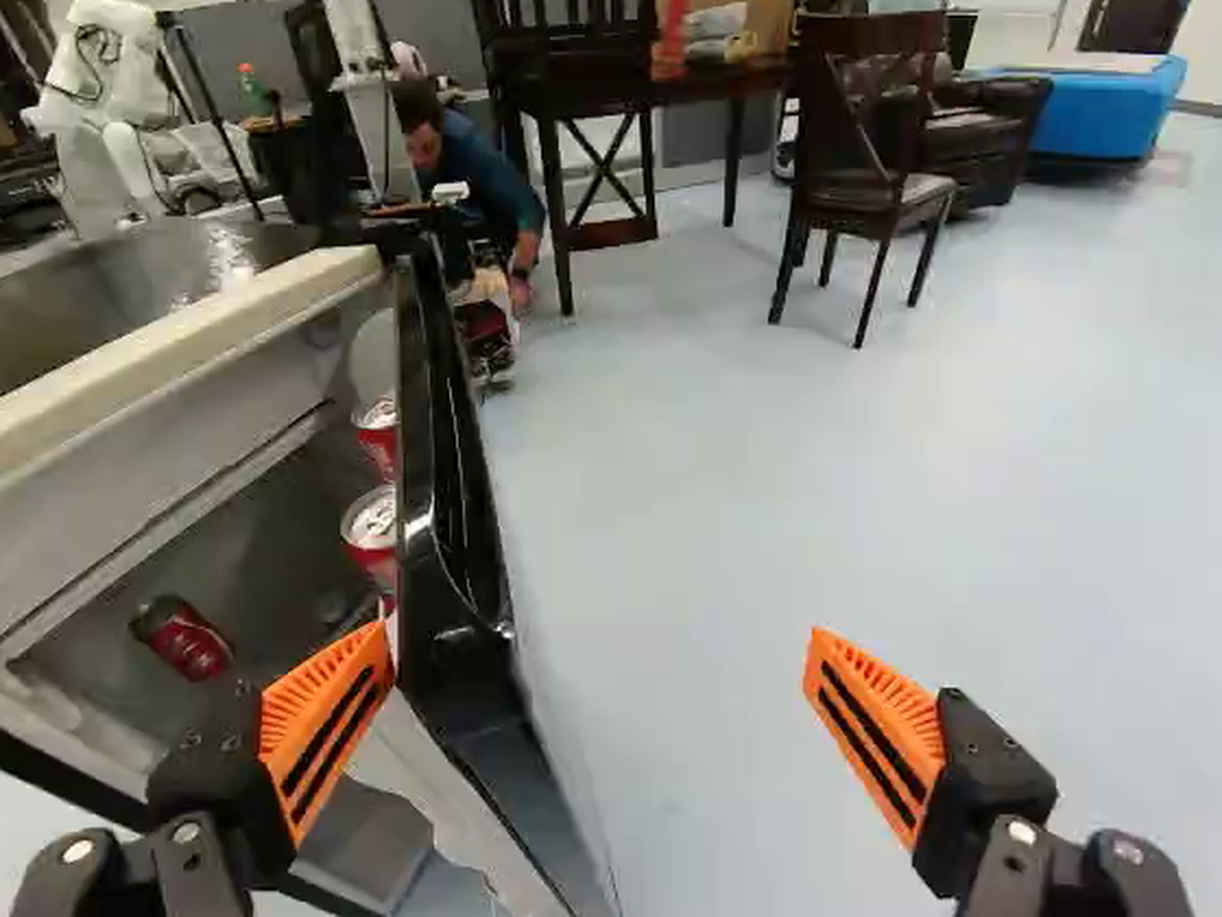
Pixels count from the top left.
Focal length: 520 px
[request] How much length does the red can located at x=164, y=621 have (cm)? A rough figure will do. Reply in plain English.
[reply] In the real world, the longest dimension of the red can located at x=164, y=621 is about 11 cm.
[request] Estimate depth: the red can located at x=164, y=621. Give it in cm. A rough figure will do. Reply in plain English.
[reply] The distance from the camera to the red can located at x=164, y=621 is 56 cm.
